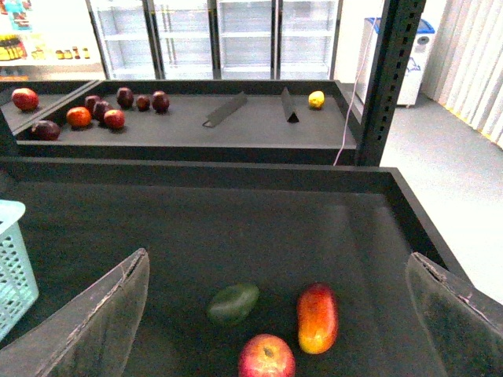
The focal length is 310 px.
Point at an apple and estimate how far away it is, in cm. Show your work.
Pixel: (267, 357)
Opposite edges: (240, 355), (293, 355)
Size in the image = 293 - 240 = 53 px
Physical size ≈ 7.2 cm
Distance from the camera = focal length · physical size / size in the image = 310 · 7.2 / 53 = 42.1 cm
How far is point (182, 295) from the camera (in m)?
0.553
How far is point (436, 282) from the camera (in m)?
0.085
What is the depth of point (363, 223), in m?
0.738
